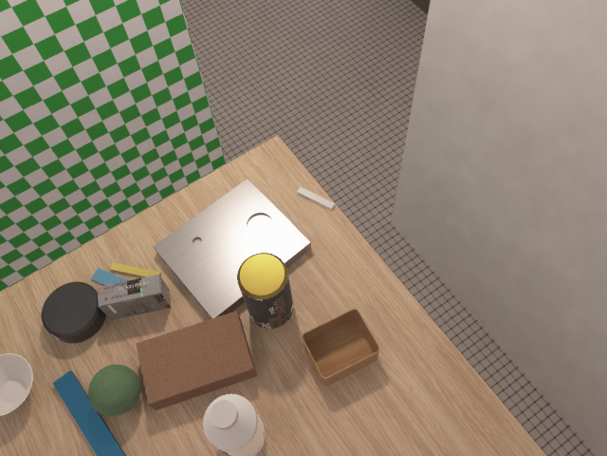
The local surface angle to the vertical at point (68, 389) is 90°.
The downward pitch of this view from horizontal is 61°.
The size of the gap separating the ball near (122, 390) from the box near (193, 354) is 0.6 cm.
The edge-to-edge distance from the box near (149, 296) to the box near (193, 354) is 5.3 cm.
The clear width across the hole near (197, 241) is 1.5 cm.
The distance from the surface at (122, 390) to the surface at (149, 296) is 13.3 cm.
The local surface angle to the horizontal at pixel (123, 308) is 90°.
